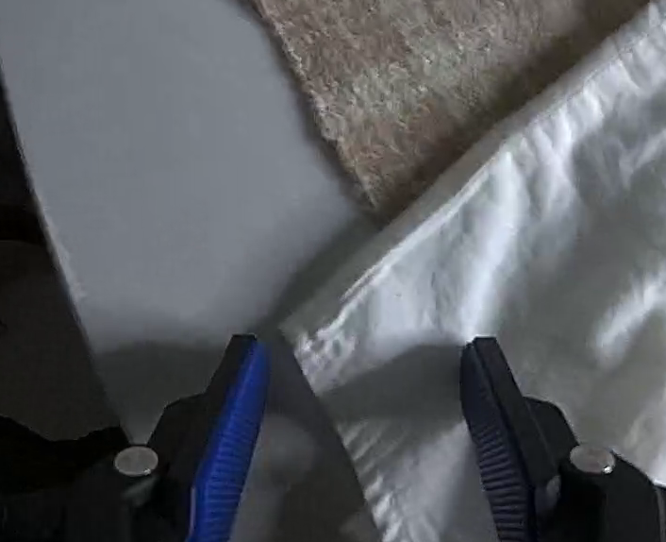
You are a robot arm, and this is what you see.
Q1. Is the surface at (545, 497) or the surface at (259, 188) the nearer one?
a: the surface at (545, 497)
b: the surface at (259, 188)
A1. a: the surface at (545, 497)

Q2. Need depth of the surface at (459, 301) from the camera.
a: 7.2 centimeters
b: 24.7 centimeters
c: 45.9 centimeters
d: 13.3 centimeters
A2. d: 13.3 centimeters

Q3. Is the surface at (264, 200) set back farther from the camera than the surface at (595, 431)?
a: Yes
b: No
A3. a: Yes

Q4. whether the surface at (74, 178) is farther from the viewer than the surface at (276, 415)
a: Yes
b: No
A4. a: Yes

